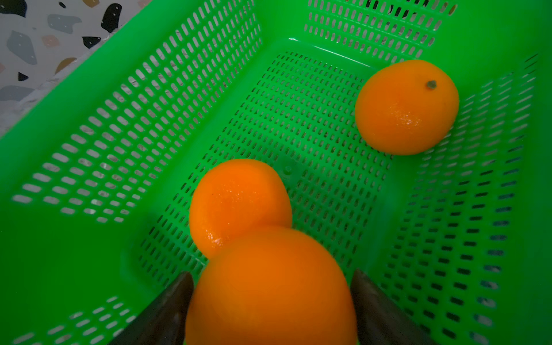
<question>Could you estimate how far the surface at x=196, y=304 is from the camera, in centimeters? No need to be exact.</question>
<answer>8 cm.</answer>
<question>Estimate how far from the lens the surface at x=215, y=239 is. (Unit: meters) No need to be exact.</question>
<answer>0.12 m.</answer>
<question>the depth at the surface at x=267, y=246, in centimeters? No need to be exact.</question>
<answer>8 cm.</answer>
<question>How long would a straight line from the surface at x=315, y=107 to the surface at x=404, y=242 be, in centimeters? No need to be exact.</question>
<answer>14 cm.</answer>
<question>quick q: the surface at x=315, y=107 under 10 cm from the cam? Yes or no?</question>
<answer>No.</answer>
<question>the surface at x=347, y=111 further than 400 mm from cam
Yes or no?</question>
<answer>No.</answer>
